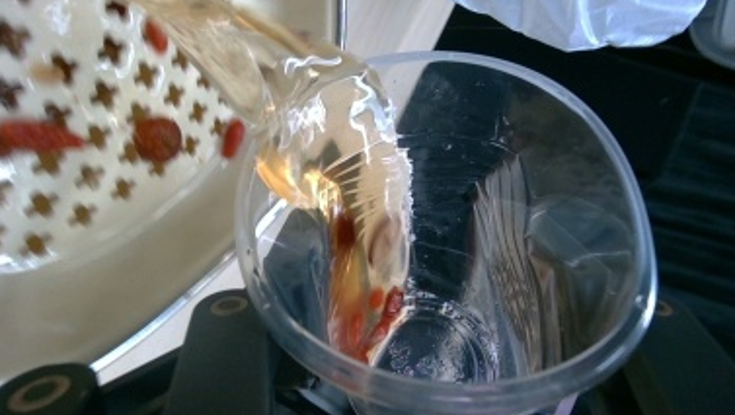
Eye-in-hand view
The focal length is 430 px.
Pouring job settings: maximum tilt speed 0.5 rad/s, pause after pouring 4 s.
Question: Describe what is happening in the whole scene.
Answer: A pale amber liquid with some red pieces in it is being poured into a clear plastic cup. To the left is a white perforated strainer with a few red and brown pieces on it. Dark gripper parts are visible near the bottom, and something shiny and whitish is at the top right.

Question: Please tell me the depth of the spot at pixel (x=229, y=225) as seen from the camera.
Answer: about 142 millimetres

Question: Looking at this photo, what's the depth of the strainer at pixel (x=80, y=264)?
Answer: about 117 millimetres

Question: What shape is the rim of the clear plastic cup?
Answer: Round

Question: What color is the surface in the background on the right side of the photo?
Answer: Black or very dark

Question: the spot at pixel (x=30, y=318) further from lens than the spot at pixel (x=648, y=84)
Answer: no

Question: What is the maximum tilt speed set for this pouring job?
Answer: 0.5 rad/s

